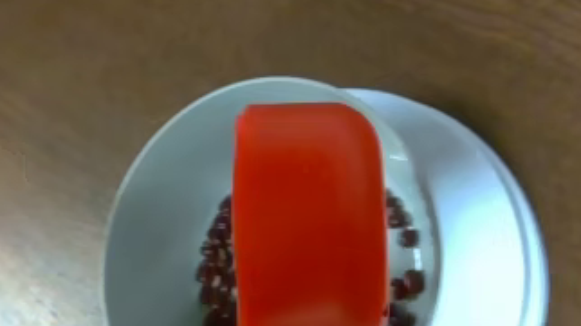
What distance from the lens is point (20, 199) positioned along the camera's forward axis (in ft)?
1.176

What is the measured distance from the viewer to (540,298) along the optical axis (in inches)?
7.99

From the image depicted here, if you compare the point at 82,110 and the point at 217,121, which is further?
the point at 82,110

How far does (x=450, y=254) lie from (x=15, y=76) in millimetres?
317

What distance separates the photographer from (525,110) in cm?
24.4

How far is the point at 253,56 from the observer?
1.010 feet

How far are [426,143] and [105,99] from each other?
0.209 metres

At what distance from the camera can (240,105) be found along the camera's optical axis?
0.670 ft

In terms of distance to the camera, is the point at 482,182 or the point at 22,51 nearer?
the point at 482,182

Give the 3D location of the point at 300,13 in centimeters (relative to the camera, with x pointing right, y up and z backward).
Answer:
(0.4, 7.4, -30.2)

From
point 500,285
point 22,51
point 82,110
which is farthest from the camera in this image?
point 22,51

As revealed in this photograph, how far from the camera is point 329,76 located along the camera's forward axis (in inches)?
11.25

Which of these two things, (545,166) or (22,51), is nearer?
(545,166)

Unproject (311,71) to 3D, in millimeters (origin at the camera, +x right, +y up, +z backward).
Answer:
(9, 44, -291)

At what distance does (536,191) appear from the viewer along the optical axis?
23.3 centimetres

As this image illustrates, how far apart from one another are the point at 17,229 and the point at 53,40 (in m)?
0.125

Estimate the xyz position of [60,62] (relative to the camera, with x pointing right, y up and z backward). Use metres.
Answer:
(-0.147, 0.064, -0.373)

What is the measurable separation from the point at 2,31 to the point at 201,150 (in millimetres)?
265

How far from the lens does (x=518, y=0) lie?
25.7cm

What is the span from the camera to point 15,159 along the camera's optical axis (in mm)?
370

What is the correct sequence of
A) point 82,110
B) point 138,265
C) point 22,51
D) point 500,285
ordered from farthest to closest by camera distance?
point 22,51 > point 82,110 > point 138,265 > point 500,285

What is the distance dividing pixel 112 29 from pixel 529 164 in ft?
0.817

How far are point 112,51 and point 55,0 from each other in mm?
72
